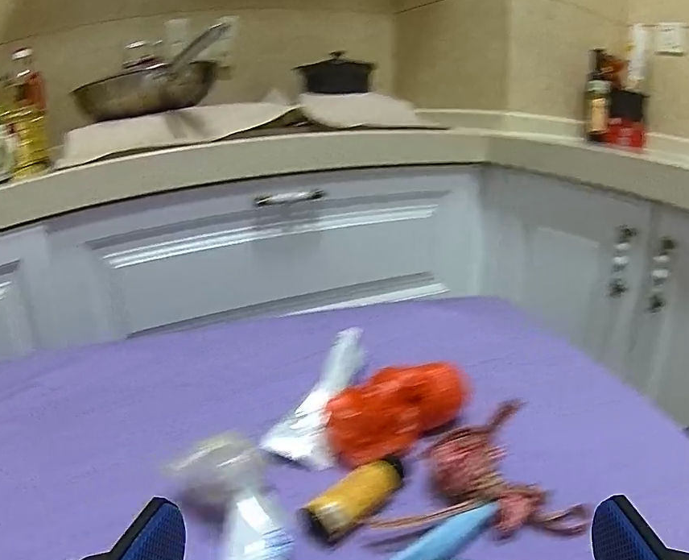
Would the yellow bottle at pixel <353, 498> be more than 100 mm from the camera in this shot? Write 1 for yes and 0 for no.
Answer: 1
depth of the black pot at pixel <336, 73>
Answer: 106.6 cm.
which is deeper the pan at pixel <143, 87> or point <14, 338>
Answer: Looks like the pan at pixel <143, 87>.
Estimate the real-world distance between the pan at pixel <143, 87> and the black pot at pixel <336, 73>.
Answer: The distance is about 43.2 cm.
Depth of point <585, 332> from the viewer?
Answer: Somewhere near 80.0 cm.
